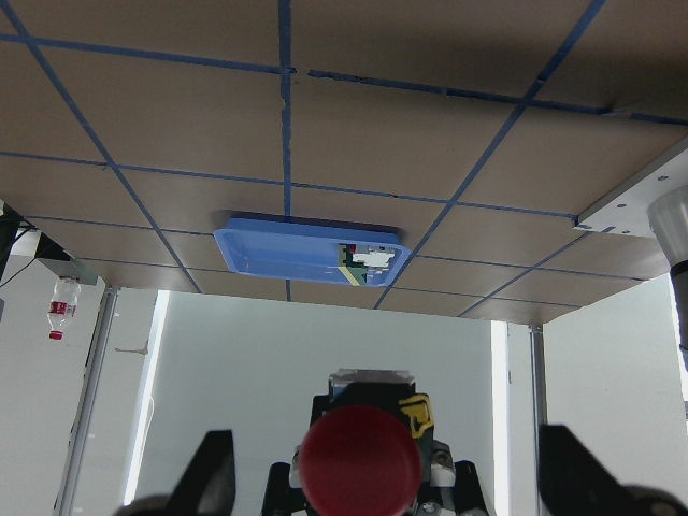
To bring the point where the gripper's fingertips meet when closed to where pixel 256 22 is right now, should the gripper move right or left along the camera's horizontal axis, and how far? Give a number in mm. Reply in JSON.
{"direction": "left", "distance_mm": 90}

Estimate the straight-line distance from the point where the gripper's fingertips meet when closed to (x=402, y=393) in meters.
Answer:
0.041

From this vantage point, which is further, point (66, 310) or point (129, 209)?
point (66, 310)

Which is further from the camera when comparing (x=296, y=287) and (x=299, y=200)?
(x=296, y=287)

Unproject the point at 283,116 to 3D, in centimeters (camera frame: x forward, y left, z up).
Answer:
(54.8, 7.4, 15.2)

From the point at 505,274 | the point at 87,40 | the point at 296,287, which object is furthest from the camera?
the point at 296,287

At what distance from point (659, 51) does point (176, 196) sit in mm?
636

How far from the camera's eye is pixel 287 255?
3.245 ft

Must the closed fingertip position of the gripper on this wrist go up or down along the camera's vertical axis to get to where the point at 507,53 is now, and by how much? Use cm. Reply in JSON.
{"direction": "up", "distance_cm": 23.7}

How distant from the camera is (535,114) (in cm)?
51.5

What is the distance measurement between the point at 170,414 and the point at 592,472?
2312mm

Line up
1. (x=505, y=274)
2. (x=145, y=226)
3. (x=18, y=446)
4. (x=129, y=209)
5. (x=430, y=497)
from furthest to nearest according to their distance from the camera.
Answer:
(x=18, y=446), (x=505, y=274), (x=145, y=226), (x=129, y=209), (x=430, y=497)

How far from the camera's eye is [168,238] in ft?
3.097

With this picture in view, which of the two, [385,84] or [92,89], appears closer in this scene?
[385,84]

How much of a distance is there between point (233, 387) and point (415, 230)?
1.632 metres

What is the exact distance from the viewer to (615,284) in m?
1.045

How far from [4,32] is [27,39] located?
18 millimetres

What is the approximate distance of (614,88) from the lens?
46.9cm

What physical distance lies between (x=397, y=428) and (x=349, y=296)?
3.660ft

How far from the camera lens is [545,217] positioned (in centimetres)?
75.3

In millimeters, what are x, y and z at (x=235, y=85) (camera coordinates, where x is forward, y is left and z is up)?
(501, 115, 171)

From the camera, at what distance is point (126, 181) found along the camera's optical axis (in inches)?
28.53

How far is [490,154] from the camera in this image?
0.595m

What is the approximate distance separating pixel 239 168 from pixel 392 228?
0.936 feet

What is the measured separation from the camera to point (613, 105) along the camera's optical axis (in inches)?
19.44

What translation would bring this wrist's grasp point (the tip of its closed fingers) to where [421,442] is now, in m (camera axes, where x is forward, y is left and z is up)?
(0.047, -0.019, -0.018)

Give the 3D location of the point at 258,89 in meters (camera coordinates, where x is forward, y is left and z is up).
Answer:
(0.505, 0.093, 0.168)
